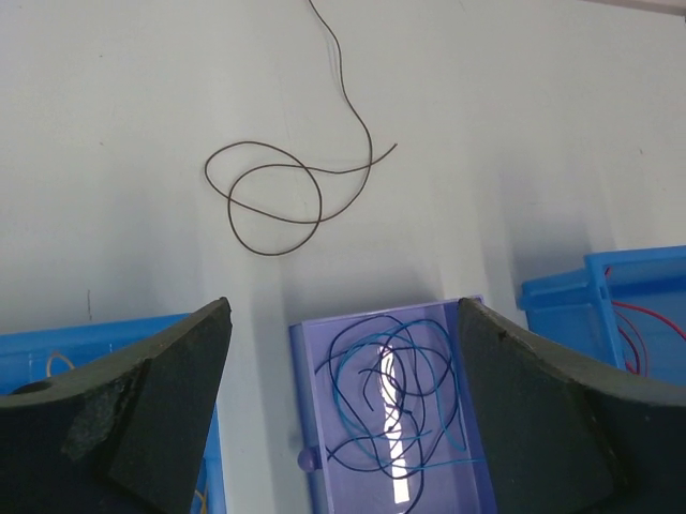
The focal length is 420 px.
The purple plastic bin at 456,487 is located 0.344 m from the end effector's fingertips.
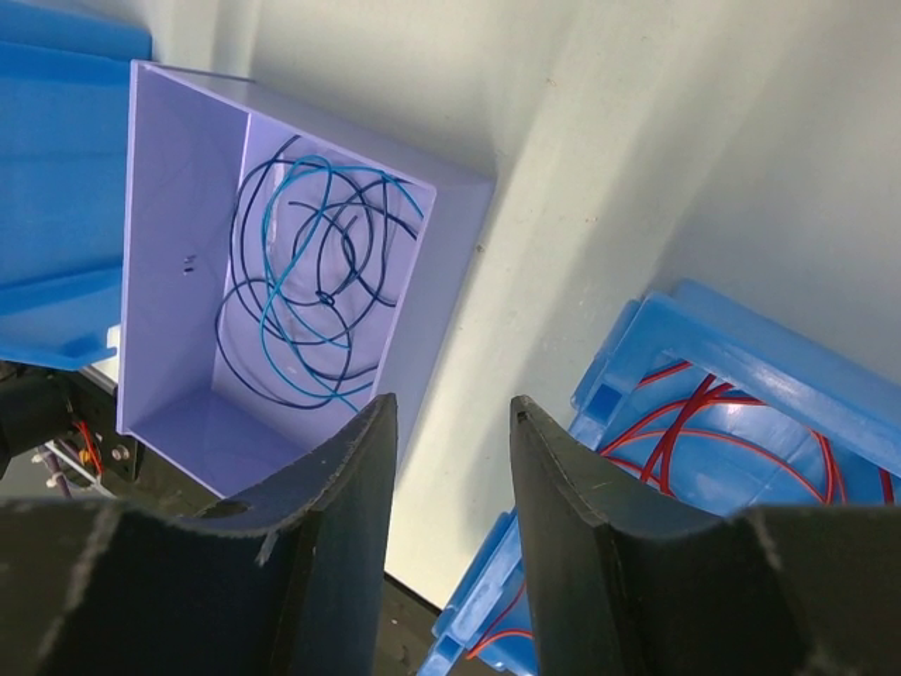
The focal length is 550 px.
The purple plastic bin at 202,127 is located 0.246 m from the end effector's fingertips.
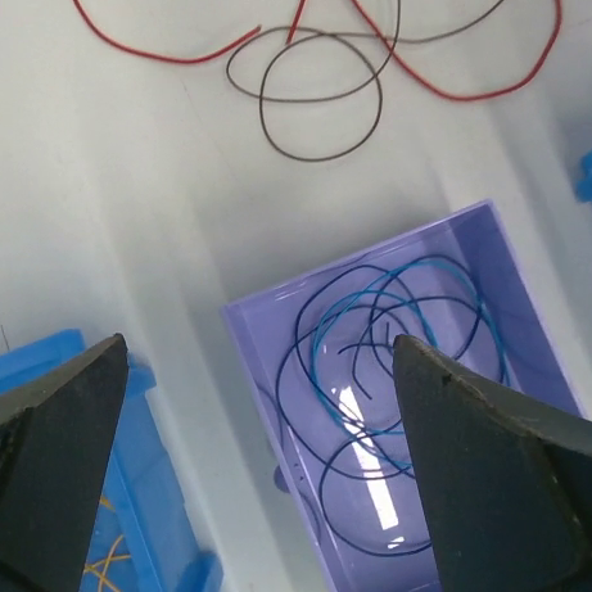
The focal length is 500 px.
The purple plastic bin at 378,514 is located 0.245 m from the end effector's fingertips.
